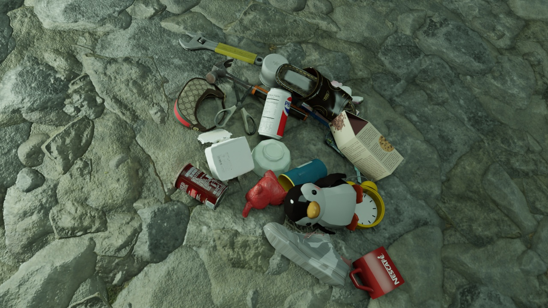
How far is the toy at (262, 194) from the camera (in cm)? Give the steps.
Opposite edges: (277, 178), (242, 216)
Physical size ≈ 13.1 cm
Size in pixels = sqrt((277 - 242)^2 + (216 - 178)^2) = 52 px
Focal length ≈ 390 px
Distance from the camera = focal length * physical size / size in pixels = 390 * 13.1 / 52 = 98.2 cm
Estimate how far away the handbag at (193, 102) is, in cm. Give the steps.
Opposite edges: (213, 84), (191, 129)
Physical size ≈ 14.4 cm
Size in pixels = sqrt((213 - 191)^2 + (129 - 84)^2) = 50 px
Distance from the camera = focal length * physical size / size in pixels = 390 * 14.4 / 50 = 112.3 cm
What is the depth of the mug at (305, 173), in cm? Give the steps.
Opposite edges: (281, 185), (325, 165)
Physical size ≈ 13.0 cm
Size in pixels = sqrt((325 - 281)^2 + (185 - 165)^2) = 48 px
Distance from the camera = focal length * physical size / size in pixels = 390 * 13.0 / 48 = 105.6 cm
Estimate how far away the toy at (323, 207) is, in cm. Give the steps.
Opposite edges: (283, 201), (361, 201)
Physical size ≈ 19.4 cm
Size in pixels = 361 - 283 = 78 px
Distance from the camera = focal length * physical size / size in pixels = 390 * 19.4 / 78 = 97.0 cm
